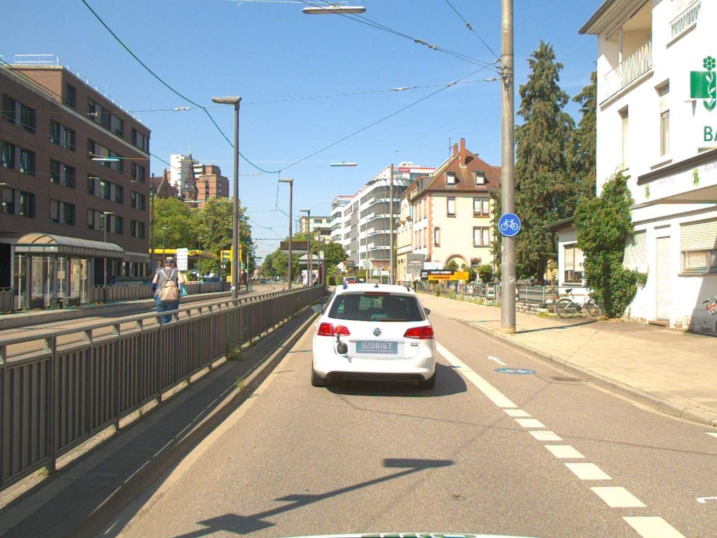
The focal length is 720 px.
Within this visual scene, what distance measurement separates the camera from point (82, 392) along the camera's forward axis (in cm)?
565

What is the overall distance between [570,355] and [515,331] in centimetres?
617

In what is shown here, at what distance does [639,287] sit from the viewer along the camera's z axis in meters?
22.0

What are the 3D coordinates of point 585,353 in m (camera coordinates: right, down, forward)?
(4.71, 1.67, 14.93)

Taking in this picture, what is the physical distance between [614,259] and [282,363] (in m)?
14.8

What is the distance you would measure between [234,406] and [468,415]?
2722 mm

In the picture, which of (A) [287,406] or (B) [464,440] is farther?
(A) [287,406]

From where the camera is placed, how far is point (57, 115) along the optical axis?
57066mm

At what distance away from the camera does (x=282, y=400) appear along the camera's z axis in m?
9.62

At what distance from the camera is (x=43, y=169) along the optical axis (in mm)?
54374

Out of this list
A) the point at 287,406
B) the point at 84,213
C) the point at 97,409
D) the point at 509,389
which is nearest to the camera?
the point at 97,409

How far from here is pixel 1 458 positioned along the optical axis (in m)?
4.34

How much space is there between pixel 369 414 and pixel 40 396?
431 centimetres

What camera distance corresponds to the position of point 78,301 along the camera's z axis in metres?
33.9

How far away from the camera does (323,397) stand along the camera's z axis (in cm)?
977

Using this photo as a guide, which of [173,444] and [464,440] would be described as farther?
[464,440]

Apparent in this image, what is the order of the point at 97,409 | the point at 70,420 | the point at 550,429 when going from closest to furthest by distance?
the point at 70,420 < the point at 97,409 < the point at 550,429

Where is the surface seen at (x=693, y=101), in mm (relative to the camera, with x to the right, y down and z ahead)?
(7635, -3643, 16252)

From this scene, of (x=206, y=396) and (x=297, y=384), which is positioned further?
(x=297, y=384)

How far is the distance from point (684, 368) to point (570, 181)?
3621 cm

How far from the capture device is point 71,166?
59698mm

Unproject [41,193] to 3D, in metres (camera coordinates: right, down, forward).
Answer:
(-23.38, -5.35, 54.16)

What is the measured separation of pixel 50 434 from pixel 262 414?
11.5 feet
